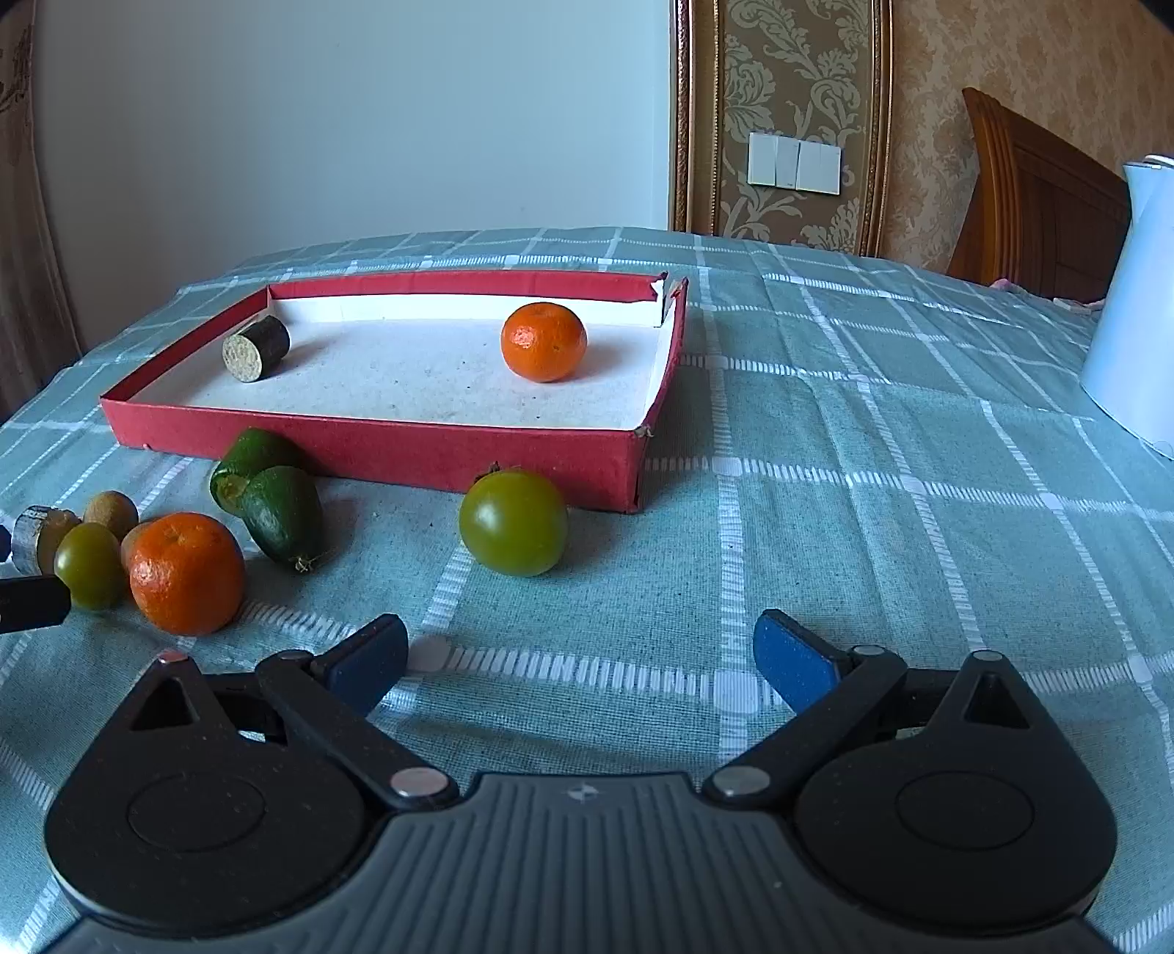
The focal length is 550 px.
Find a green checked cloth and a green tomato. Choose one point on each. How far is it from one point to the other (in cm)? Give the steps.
Green checked cloth: pixel (882, 452), depth ~ 23.6 cm
Green tomato: pixel (511, 514), depth ~ 16.6 cm
Gap across the image ~ 16.7 cm
Depth gap = 23.6 - 16.6 = 7.0 cm
Total distance = sqrt(gap across the image**2 + depth gap**2) = sqrt(16.7**2 + 7.0**2) = 18.1 cm
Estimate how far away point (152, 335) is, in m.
0.428
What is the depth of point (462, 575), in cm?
18.0
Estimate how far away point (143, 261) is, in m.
0.757
